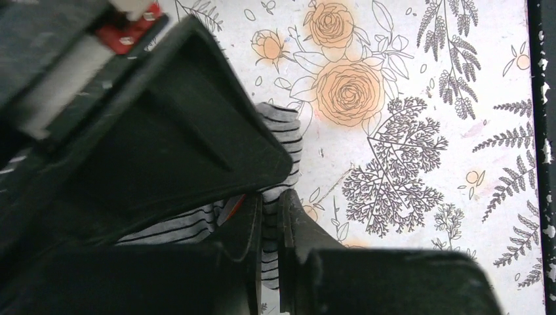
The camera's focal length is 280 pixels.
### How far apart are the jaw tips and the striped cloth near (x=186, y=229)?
About 0.051 meters

